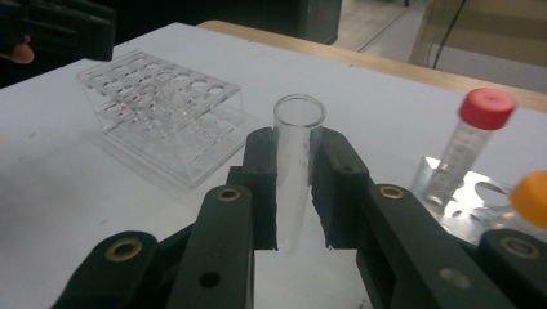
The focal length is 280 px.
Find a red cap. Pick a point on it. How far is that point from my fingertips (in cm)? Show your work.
Where the fingertips would meet: pixel (295, 170), depth ~ 11.2 cm
Red cap: pixel (489, 106), depth ~ 12.9 cm
Ahead = object depth - fingertip depth = 12.9 - 11.2 = 1.7 cm
Right of the fingertips ~ 9.2 cm
Down from the fingertips ~ -2.9 cm
Straight-line distance = sqrt(ahead**2 + right**2 + down**2) = sqrt(1.7**2 + 9.2**2 + (-2.9)**2) = 9.8 cm
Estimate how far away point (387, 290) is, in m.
0.07
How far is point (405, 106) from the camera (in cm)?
36.4
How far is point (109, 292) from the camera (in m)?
0.05
